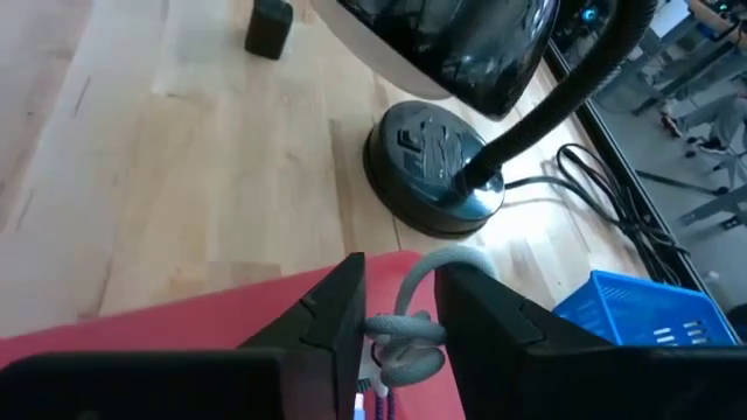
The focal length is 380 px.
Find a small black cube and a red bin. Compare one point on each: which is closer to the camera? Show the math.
Small black cube: at (269, 27), depth ≈ 30.4 cm
Red bin: at (175, 321), depth ≈ 17.0 cm
Compare the depths: 17.0 < 30.4
Answer: red bin
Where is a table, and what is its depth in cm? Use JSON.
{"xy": [175, 175], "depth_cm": 23.5}
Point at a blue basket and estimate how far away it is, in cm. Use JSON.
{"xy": [642, 315], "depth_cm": 33.6}
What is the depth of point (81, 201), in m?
0.203
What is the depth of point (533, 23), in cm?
15.5
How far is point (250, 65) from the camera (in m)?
0.315
